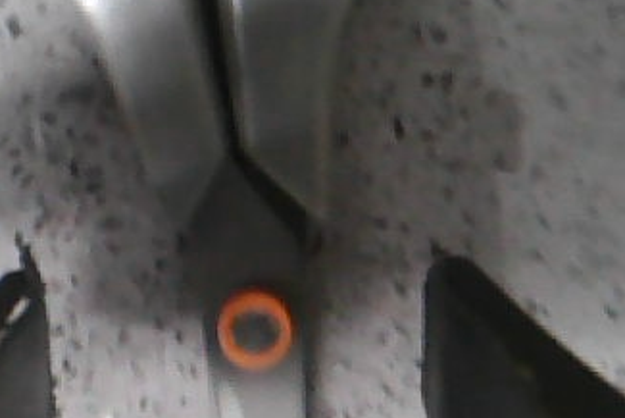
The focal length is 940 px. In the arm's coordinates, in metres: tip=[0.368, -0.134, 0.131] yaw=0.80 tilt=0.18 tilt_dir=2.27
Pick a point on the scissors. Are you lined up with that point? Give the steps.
Scissors: pixel (218, 16)
Going straight down, the gripper lands at: (238, 292)
Error right in the picture ≈ -0.001 m
Error up in the picture ≈ 0.038 m
Picture right, in the arm's axes = (cos(yaw), sin(yaw)) = (cos(0.80), sin(0.80)) = (0.697, 0.717)
Picture up, in the arm's axes = (-sin(yaw), cos(yaw)) = (-0.717, 0.697)
Move = error right × picture right + error up × picture up = -0.001 × (0.697, 0.717) + 0.038 × (-0.717, 0.697) = (-0.028, 0.026) m
Target = tip + move = (0.368, -0.134) + (-0.028, 0.026) = (0.340, -0.108) m
Distance to move = √((-0.028)² + 0.026²) = 0.038 m
Lined up (within 0.02 m)? 0.038 ≥ 0.02, so no
